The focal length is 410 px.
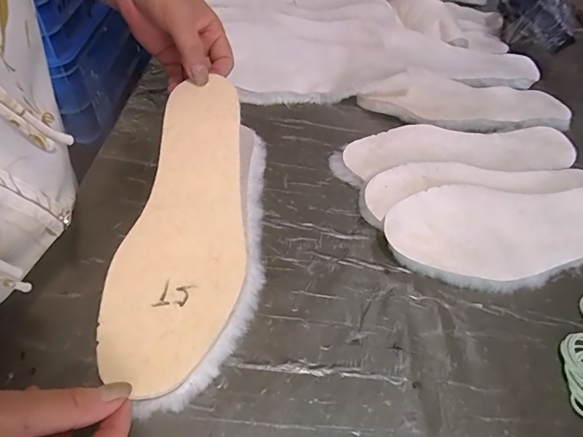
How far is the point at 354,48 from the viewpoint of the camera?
1.686 ft

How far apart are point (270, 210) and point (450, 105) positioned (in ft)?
0.900

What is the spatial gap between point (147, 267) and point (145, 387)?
8.3cm

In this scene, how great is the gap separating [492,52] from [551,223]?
0.325 meters

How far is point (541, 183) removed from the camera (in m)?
0.405

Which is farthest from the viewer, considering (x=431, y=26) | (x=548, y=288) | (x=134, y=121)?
(x=431, y=26)

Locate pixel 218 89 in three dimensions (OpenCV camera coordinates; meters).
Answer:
(-0.066, -0.116, 0.367)

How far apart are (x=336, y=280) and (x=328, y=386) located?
0.087m

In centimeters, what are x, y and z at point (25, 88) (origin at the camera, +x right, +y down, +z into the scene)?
(-16.0, -7.8, 24.4)

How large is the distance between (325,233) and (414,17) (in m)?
0.411

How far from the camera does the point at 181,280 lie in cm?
28.8

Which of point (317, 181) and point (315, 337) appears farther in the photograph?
point (317, 181)

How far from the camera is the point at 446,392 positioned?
0.959 ft

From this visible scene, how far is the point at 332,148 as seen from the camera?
0.440 meters

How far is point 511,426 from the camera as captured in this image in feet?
0.923

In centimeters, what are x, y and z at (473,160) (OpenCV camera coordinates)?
(19.0, -6.0, 42.2)

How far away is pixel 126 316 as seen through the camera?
0.272 meters

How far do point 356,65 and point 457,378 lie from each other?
368 mm

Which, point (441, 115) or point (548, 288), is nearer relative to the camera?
point (548, 288)

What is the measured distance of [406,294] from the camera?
34.1 cm

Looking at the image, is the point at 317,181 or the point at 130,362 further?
the point at 317,181

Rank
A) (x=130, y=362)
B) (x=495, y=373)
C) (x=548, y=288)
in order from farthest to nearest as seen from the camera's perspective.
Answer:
1. (x=548, y=288)
2. (x=495, y=373)
3. (x=130, y=362)

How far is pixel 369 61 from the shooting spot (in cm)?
50.2
